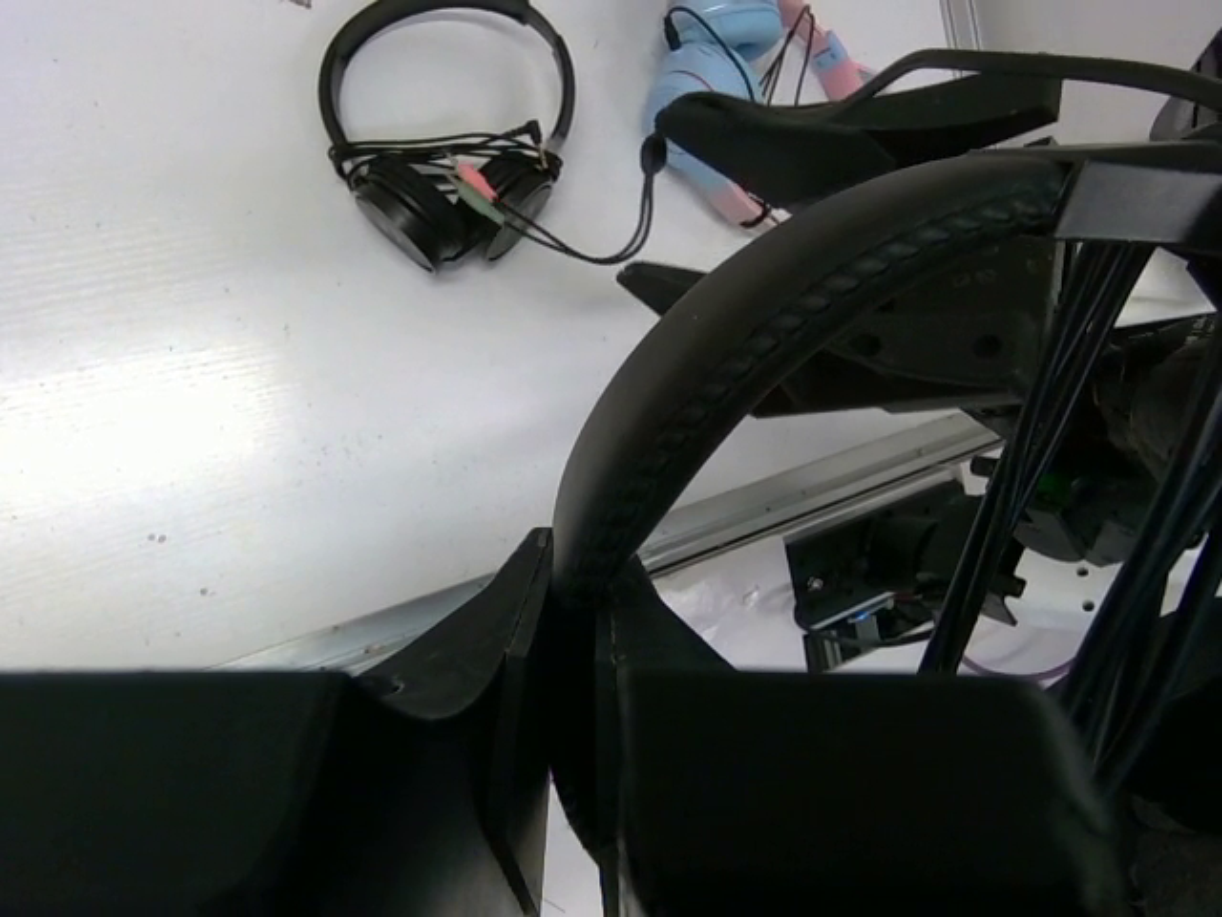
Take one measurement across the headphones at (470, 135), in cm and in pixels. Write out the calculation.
Real span ~ 14.3 cm
Edges: (329, 135), (566, 135)
Apparent span = 566 - 329 = 237 px
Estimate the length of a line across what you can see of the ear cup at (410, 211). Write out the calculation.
Real span ~ 6.6 cm
Edges: (366, 168), (453, 254)
Apparent span = sqrt((453 - 366)**2 + (254 - 168)**2) = 122 px
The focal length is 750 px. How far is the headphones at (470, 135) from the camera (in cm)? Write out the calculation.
Depth = focal length * real span / apparent span = 750 * 14.3 / 237 = 45.3 cm
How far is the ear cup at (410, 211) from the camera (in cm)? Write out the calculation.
Depth = focal length * real span / apparent span = 750 * 6.6 / 122 = 40.6 cm
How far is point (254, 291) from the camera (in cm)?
44.9
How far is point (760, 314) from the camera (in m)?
0.093
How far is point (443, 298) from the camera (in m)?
0.495
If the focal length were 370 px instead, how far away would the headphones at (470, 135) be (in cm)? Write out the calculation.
Depth = focal length * real span / apparent span = 370 * 14.3 / 237 = 22.3 cm
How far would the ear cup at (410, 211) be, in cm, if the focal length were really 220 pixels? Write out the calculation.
Depth = focal length * real span / apparent span = 220 * 6.6 / 122 = 11.9 cm
